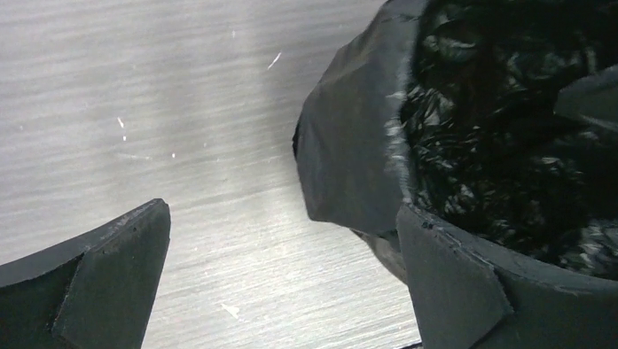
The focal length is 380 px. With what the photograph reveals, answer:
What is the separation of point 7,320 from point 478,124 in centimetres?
40.9

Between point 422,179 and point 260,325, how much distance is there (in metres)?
0.25

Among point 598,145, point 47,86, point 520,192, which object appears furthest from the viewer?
point 47,86

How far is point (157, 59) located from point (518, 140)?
1.243ft

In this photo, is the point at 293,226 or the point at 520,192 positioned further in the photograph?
the point at 293,226

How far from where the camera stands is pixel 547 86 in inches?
13.35

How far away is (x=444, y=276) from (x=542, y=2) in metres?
0.27

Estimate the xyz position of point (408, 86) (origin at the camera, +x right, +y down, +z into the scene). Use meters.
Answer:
(0.048, -0.043, 0.188)

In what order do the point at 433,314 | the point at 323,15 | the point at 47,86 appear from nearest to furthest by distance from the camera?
the point at 433,314 < the point at 47,86 < the point at 323,15

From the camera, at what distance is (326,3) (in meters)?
0.46

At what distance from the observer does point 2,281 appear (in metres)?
0.07

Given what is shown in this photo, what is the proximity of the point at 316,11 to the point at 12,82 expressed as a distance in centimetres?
34.6

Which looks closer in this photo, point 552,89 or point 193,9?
point 552,89

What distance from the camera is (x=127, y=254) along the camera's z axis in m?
0.11

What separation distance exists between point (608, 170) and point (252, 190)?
12.92 inches

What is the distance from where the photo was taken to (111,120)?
0.41 metres

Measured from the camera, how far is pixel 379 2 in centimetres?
47.3

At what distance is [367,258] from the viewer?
1.554ft

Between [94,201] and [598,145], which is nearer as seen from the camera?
[598,145]

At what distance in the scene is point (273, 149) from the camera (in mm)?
447

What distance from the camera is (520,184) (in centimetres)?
37.0

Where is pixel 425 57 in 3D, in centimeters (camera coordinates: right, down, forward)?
(10.5, -10.7, 35.1)

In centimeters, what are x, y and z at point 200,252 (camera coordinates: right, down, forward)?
(-12.3, 8.9, 43.1)
